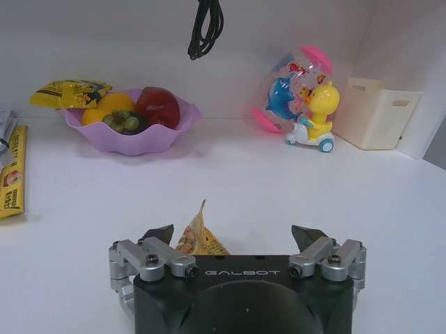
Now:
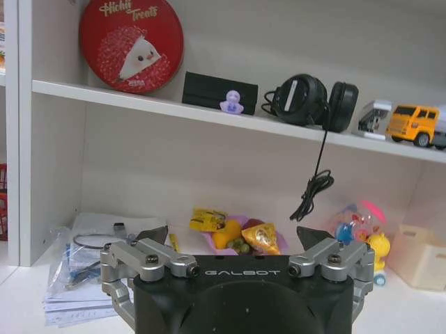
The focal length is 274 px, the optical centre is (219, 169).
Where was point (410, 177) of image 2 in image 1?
[360, 14]
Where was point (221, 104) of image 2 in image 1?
out of view
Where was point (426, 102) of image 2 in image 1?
out of view
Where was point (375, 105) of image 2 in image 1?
out of view
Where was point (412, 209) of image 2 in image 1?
[361, 61]
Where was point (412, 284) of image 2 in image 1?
[362, 146]
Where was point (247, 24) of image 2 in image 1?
out of view
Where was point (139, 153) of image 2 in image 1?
out of view
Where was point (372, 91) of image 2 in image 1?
out of view
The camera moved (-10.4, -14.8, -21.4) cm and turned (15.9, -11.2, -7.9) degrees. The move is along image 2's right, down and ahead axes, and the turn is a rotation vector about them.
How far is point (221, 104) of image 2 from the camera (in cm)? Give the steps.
Same point in image 1: out of view, so can't triangulate
Depth by eye ≈ 53.6 cm
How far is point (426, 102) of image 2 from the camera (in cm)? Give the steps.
Same point in image 1: out of view, so can't triangulate
Depth by eye ≈ 75.2 cm
